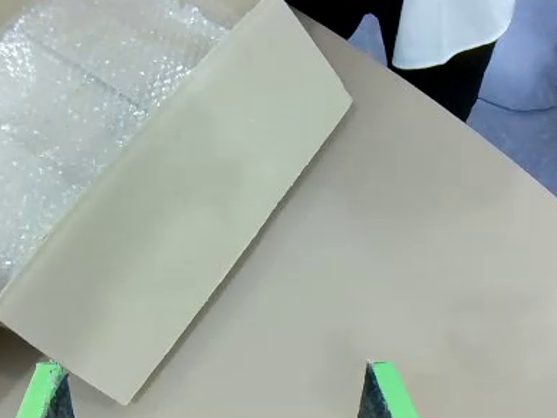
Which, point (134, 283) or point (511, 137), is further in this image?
point (511, 137)

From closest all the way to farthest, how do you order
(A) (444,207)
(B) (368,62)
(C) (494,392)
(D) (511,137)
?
(C) (494,392)
(A) (444,207)
(B) (368,62)
(D) (511,137)

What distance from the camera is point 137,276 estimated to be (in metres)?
0.359

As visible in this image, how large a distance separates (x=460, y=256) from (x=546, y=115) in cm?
143.2

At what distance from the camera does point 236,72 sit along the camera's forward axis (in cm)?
38.9

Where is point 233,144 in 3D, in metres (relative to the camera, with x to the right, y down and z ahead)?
(-0.034, -0.049, 0.391)

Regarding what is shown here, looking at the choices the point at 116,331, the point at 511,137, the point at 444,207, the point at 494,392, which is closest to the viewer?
the point at 116,331

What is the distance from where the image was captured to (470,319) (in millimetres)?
431

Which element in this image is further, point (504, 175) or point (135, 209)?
point (504, 175)

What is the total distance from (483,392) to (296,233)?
0.215 meters

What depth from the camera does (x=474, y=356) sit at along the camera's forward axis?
419 mm

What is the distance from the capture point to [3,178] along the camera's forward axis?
0.420 metres

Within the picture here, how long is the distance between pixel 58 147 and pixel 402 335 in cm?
34.2

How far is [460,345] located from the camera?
421mm

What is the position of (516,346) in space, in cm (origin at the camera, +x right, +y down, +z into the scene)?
(21.6, 12.1, 42.6)

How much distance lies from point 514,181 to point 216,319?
0.321 m

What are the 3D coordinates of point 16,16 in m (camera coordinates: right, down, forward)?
(-0.272, -0.207, 0.475)

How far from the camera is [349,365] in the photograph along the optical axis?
1.333 ft

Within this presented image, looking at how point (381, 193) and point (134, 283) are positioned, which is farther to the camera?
point (381, 193)

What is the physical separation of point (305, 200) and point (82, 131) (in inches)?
8.23

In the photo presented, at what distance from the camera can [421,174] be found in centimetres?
47.8

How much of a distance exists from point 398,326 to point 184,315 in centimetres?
17.7

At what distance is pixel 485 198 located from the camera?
477 millimetres
